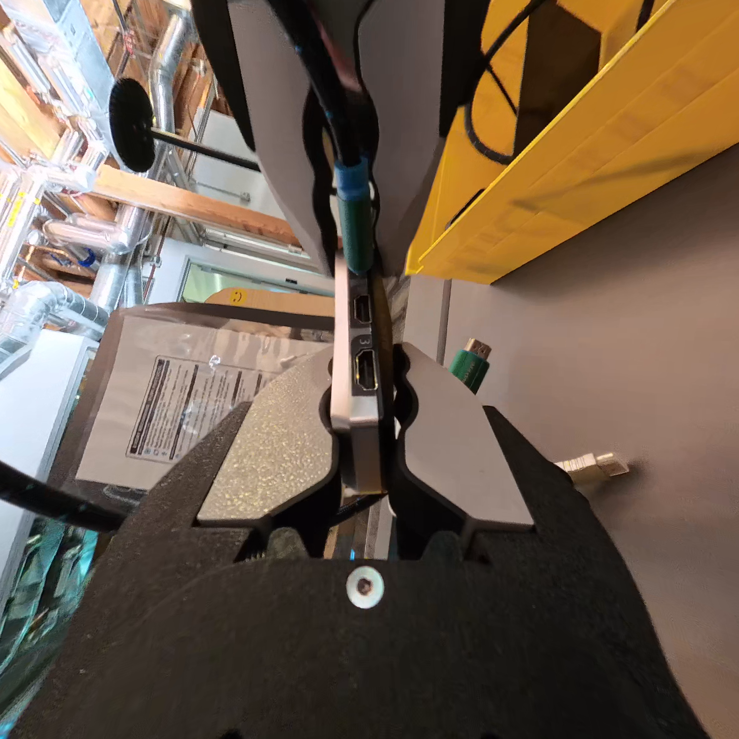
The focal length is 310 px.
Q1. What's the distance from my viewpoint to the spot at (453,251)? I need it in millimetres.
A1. 296 mm

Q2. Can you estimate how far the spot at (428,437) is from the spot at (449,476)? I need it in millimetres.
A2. 13 mm

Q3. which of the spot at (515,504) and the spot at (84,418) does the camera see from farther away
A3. the spot at (84,418)

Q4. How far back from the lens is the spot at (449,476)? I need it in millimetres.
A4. 72 mm

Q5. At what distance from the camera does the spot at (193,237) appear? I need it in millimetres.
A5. 4106 mm

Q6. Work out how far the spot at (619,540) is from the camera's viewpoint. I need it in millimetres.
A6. 186 mm

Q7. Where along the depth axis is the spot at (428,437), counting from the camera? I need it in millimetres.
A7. 82 mm

